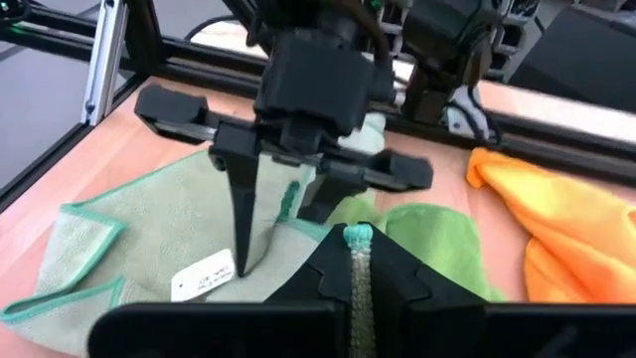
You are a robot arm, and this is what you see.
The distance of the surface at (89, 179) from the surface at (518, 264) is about 41 cm.
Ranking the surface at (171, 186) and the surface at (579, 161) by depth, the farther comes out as the surface at (579, 161).
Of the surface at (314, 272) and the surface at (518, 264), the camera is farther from the surface at (518, 264).
